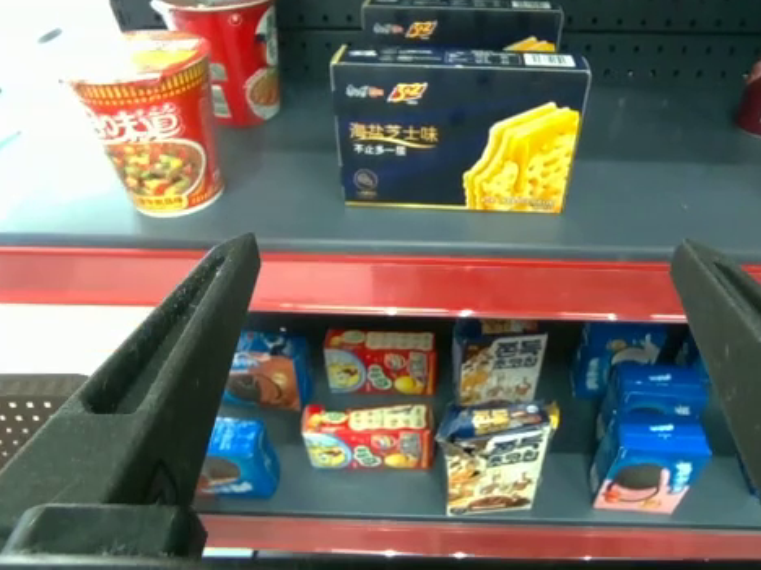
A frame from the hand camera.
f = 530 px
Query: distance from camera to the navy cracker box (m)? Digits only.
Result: 0.33
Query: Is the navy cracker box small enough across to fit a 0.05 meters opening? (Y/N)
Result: N
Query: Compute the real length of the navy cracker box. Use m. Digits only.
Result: 0.15
